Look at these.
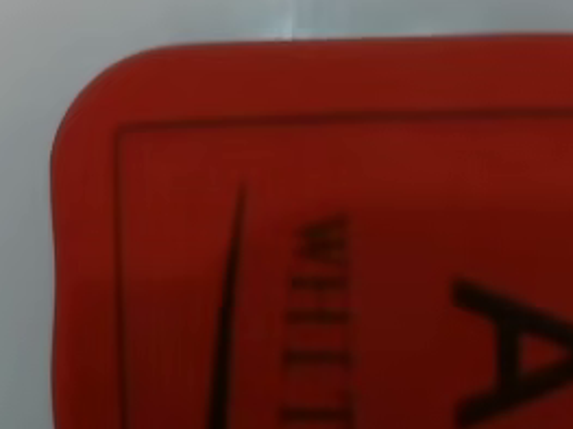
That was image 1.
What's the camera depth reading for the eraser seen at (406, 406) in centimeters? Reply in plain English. The camera is 9.6 centimeters from the eraser seen at (406, 406).
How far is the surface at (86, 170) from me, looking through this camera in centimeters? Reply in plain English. Roughly 9.9 centimeters from the viewpoint.
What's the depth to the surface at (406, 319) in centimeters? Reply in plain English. It's about 9.6 centimeters away.
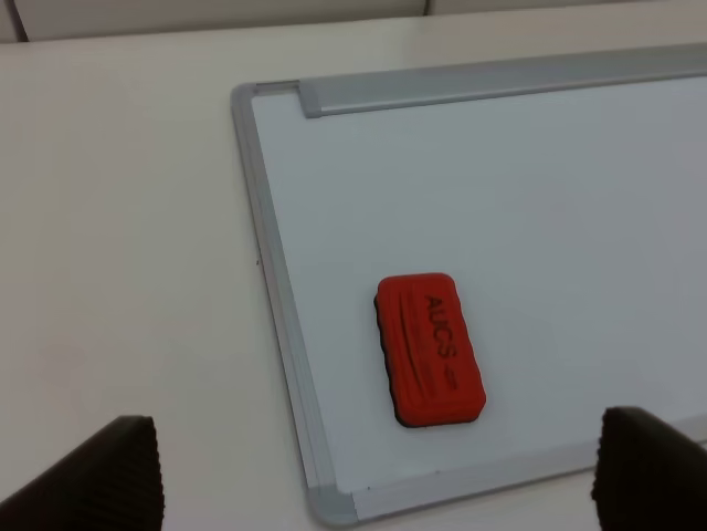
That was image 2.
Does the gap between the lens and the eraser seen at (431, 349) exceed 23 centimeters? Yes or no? Yes.
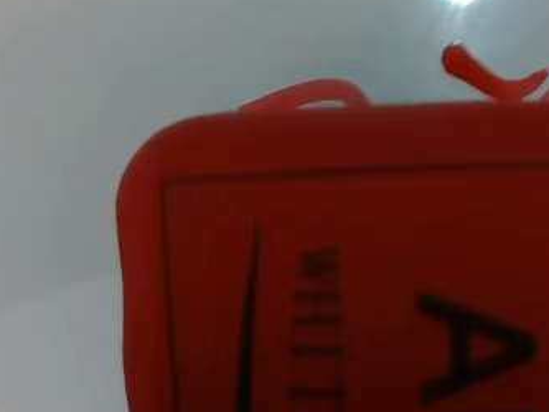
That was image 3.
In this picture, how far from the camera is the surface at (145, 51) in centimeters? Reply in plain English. Somewhere near 16.0 centimeters.
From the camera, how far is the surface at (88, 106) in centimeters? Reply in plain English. Looks like 16.2 centimeters.
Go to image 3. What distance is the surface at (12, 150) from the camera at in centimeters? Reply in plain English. Looks like 16.4 centimeters.
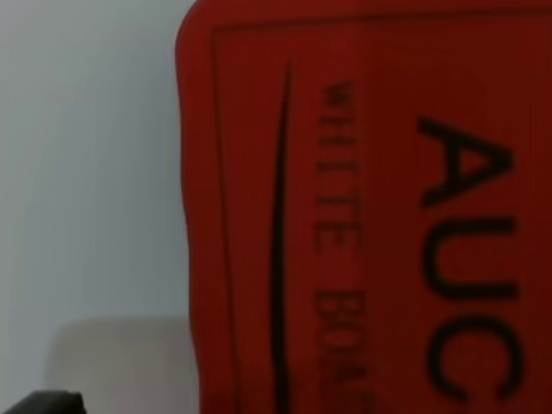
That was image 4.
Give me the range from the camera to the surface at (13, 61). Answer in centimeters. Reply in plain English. Depth: 14.3 centimeters.
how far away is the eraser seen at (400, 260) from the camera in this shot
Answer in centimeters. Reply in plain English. I'd estimate 11.6 centimeters.
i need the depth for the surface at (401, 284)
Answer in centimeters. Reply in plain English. 11.6 centimeters or so.
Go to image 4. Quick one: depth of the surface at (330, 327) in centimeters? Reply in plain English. Its depth is about 11.9 centimeters.
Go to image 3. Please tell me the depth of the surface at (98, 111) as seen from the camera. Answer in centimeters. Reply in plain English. Somewhere near 16.2 centimeters.
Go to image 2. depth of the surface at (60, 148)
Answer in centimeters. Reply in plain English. Maybe 55.4 centimeters.
